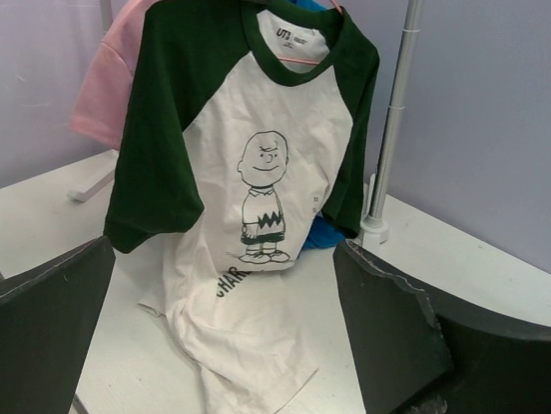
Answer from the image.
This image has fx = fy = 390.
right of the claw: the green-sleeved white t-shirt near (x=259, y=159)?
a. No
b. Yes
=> b
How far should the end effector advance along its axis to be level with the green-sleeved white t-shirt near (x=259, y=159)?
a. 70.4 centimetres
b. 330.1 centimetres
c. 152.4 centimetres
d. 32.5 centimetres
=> d
